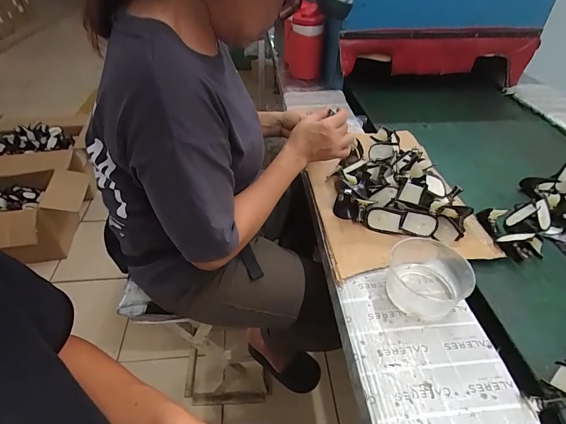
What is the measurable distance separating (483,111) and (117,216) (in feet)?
4.459

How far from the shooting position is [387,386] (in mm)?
429

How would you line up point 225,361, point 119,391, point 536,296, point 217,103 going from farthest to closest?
1. point 225,361
2. point 536,296
3. point 217,103
4. point 119,391

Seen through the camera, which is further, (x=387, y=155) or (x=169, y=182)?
(x=387, y=155)

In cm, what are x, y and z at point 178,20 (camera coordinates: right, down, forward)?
(-15.3, -28.3, 50.1)

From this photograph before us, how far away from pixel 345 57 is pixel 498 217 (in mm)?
779

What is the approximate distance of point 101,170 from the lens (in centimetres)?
55.2

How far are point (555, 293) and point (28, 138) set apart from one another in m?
2.499

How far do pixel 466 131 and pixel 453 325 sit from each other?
70.2 cm

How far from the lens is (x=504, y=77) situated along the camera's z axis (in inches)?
48.82

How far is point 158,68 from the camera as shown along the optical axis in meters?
0.415

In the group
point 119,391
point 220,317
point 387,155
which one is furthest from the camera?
point 387,155

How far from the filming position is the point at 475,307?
0.541 meters

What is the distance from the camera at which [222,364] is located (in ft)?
3.435

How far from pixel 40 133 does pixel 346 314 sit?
89.24 inches

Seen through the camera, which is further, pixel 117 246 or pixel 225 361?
pixel 225 361

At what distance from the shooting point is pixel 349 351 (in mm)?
478

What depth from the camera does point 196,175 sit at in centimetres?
46.4

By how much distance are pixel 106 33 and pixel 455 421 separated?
0.695 metres

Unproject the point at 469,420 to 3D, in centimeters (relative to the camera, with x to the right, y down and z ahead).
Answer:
(22.1, 24.7, 40.1)

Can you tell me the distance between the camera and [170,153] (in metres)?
0.450

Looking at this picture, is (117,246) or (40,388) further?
(117,246)

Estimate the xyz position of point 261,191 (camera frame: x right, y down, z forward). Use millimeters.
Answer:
(-41, -39, 637)
